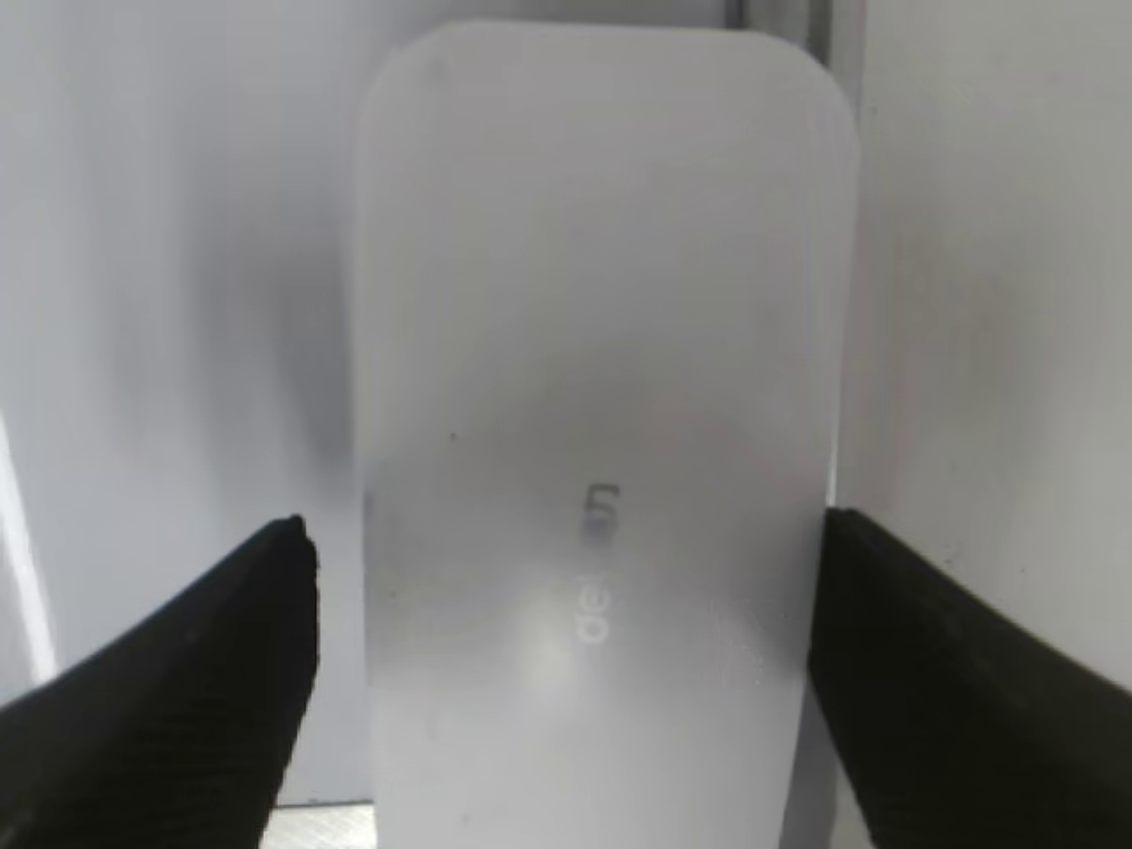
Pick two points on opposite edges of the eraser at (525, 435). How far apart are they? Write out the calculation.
Physical size ≈ 6.2 cm
Edges: (358, 435), (832, 435)
Size in the image = 832 − 358 = 474 px
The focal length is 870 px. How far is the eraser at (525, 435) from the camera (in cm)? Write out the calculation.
Distance from the camera = focal length × physical size ÷ size in the image = 870 × 6.2 ÷ 474 = 11.4 cm
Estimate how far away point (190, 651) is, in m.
0.084
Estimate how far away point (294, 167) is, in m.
0.136
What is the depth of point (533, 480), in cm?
11.4
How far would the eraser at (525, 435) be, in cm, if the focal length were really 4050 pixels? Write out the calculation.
Distance from the camera = focal length × physical size ÷ size in the image = 4050 × 6.2 ÷ 474 = 53.0 cm
